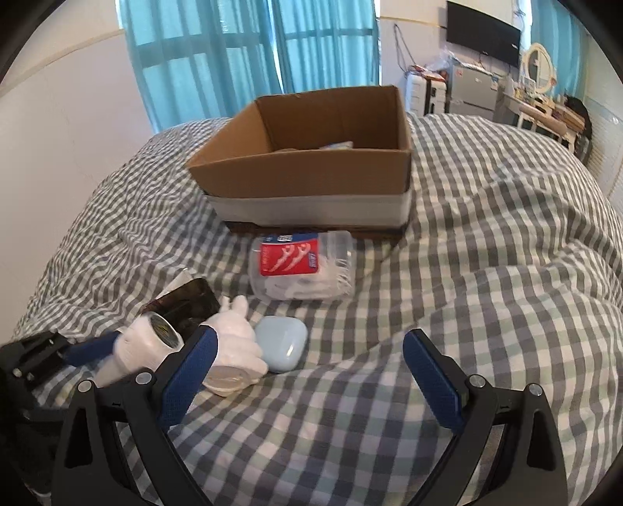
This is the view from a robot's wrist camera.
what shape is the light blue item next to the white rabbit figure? rounded square
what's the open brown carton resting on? the checked bedding
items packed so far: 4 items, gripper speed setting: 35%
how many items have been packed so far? 4 items
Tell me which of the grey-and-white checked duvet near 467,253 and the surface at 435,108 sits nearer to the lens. the grey-and-white checked duvet near 467,253
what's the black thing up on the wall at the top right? It's a flat-screen TV.
